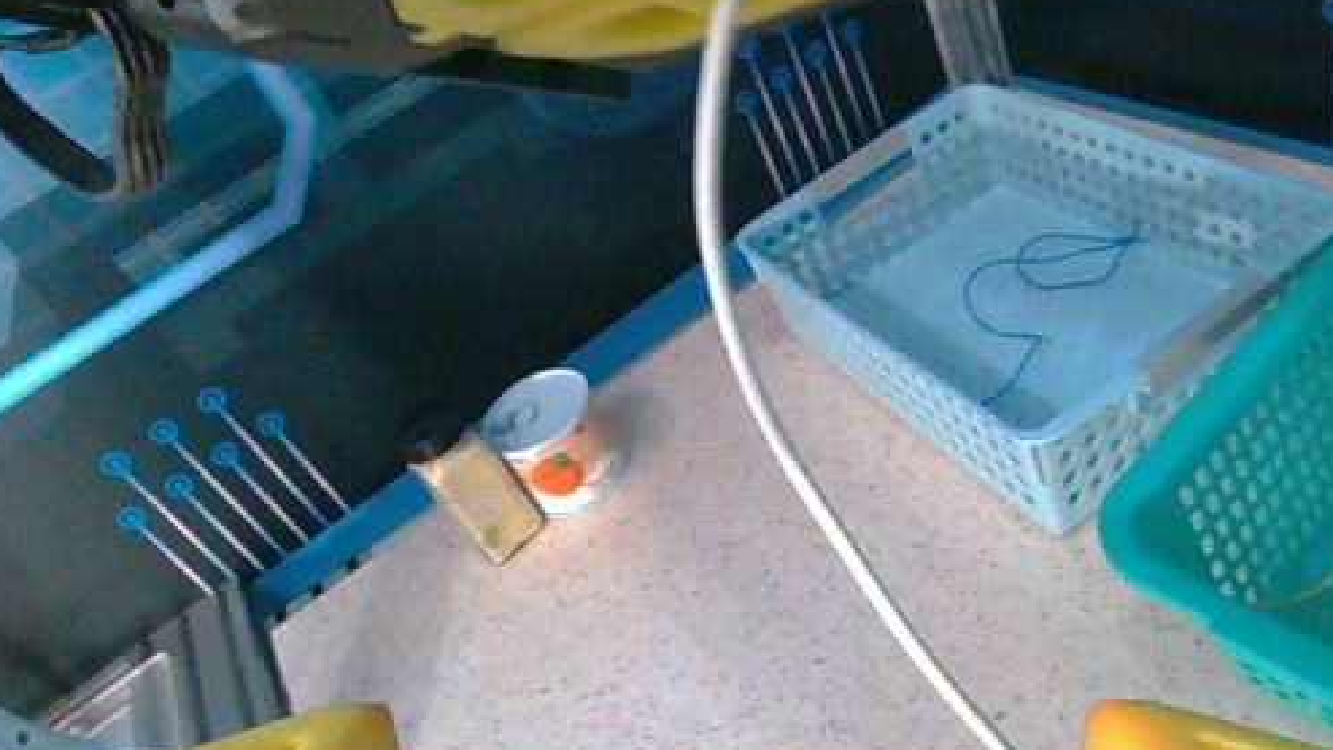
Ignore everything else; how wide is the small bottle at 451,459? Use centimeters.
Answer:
About 4.1 centimeters.
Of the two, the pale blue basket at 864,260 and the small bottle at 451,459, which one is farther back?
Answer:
The pale blue basket, I'd say.
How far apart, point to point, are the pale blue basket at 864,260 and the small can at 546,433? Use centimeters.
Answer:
It's about 25.2 centimeters.
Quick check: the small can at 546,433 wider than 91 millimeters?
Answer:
No.
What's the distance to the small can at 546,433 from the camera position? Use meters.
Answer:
Depth: 0.650 meters.
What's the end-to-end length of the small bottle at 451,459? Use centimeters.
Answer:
I'd say 10.5 centimeters.
